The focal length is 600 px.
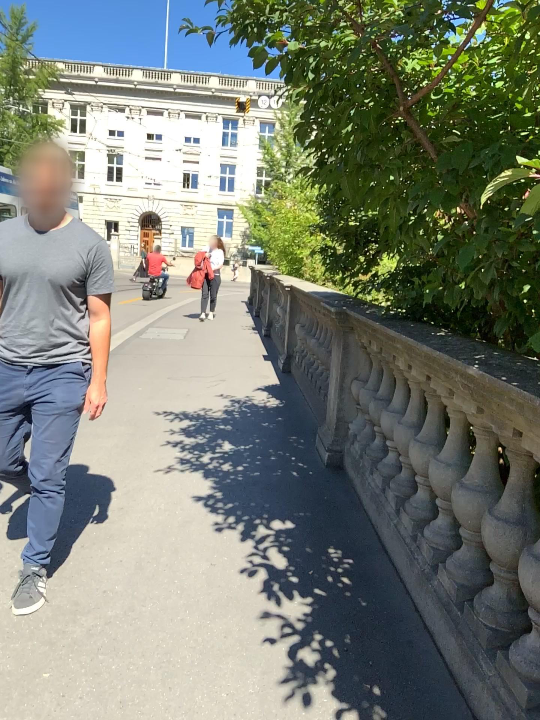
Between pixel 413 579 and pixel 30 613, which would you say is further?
pixel 413 579

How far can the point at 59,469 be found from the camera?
237 cm

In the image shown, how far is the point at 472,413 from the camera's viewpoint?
6.70 feet

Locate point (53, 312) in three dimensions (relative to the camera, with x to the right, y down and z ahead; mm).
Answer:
(-837, -176, 2309)

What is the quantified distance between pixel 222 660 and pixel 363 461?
5.74 ft

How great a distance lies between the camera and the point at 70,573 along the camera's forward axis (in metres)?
2.53

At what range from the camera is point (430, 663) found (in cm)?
208

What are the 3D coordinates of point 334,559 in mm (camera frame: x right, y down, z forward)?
(289, 917, 2729)

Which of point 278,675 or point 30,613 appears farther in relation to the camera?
point 30,613

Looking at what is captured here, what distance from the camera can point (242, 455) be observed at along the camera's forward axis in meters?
4.11

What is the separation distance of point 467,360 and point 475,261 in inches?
16.5

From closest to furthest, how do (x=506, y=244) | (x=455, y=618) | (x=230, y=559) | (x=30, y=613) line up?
1. (x=506, y=244)
2. (x=455, y=618)
3. (x=30, y=613)
4. (x=230, y=559)

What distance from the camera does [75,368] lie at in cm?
238

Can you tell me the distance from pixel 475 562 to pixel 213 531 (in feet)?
4.35

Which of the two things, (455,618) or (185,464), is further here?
(185,464)

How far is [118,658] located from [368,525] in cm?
148

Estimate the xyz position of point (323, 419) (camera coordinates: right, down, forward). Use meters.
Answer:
(0.42, 0.50, 4.86)

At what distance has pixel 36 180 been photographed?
2.16 metres

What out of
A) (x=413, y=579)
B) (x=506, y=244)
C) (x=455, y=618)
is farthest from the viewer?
(x=413, y=579)

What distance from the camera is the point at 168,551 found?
9.04 feet

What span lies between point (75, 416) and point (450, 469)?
145 centimetres

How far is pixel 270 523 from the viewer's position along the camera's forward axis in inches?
121

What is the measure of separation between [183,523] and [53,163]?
5.93 ft
